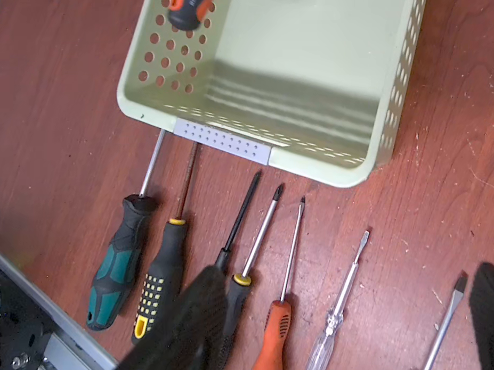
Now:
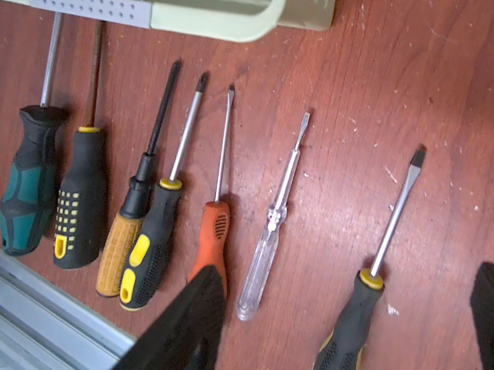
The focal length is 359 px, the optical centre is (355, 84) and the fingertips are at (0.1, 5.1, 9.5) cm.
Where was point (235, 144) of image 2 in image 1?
[301, 249]
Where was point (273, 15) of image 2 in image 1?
[365, 171]
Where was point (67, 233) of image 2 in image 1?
[149, 316]
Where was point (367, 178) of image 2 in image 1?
[415, 296]
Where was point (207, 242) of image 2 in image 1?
[271, 339]
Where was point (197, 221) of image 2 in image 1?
[261, 317]
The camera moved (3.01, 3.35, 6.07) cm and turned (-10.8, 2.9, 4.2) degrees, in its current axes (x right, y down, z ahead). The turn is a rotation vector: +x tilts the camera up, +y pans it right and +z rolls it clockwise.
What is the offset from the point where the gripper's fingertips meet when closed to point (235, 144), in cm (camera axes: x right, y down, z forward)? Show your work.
In image 1: (301, 249)
Lens distortion: small
Corrected for the turn = (301, 249) rotated by (10.8, -2.9, -4.2) degrees = (296, 178)
Disparity in x = 296 - 235 = 61 px
Pixels from centre = 296 - 355 = -59 px
Depth = (focal length * move right - pixels from centre * move ahead) / disparity = (359 * 3.01 - (-59) * 6.07) / 61 = (1080.59 - (-358.13)) / 61 = 1438.72 / 61 = 23.6 cm
Right of the camera: about -7.9 cm
Down from the camera: about 3.6 cm
From the fingertips = (right, down, depth) - fingertips = (-7.9, 3.6, 23.6) - (0.1, 5.1, 9.5) = (-8.0, -1.5, 14.1) cm
Is that point where the fingertips would close? no
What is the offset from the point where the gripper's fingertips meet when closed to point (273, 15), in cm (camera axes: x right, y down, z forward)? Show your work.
In image 1: (365, 171)
Lens distortion: small, but non-square pixels can throw off triangulation
Depth: about 14.2 cm
Right of the camera = (x - centre x) * depth / focal length = (273 - 355) * 14.2 / 359 = -3.2 cm
Down from the camera = (y - centre y) * depth / focal length = (15 - 84) * 14.2 / 359 = -2.7 cm
From the fingertips = (right, down, depth) - fingertips = (-3.2, -2.7, 14.2) - (0.1, 5.1, 9.5) = (-3.3, -7.8, 4.7) cm
Is that point where the fingertips would close? no
